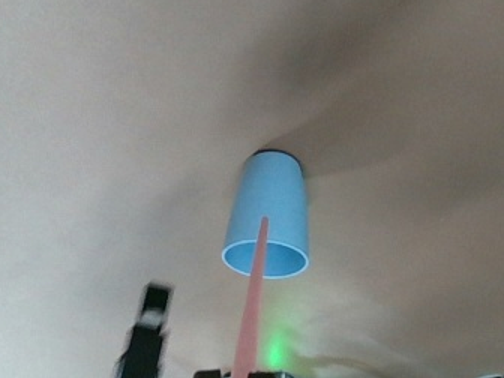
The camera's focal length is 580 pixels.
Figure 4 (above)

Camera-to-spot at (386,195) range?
59.9 centimetres.
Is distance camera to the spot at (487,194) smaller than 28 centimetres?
no
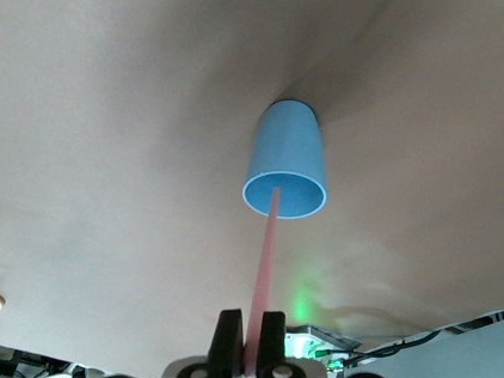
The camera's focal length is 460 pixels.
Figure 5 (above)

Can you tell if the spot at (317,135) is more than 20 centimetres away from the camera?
yes
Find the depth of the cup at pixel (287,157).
It's 40.4 centimetres away.
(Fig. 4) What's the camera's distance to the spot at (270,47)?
Somewhere near 46.6 centimetres.
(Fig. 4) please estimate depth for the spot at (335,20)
I'd estimate 43.5 centimetres.
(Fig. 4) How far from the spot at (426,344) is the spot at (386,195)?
About 39.0 centimetres, straight-line.
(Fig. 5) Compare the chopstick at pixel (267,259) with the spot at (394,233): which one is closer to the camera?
That's the chopstick at pixel (267,259).
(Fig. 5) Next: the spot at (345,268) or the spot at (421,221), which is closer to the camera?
the spot at (421,221)
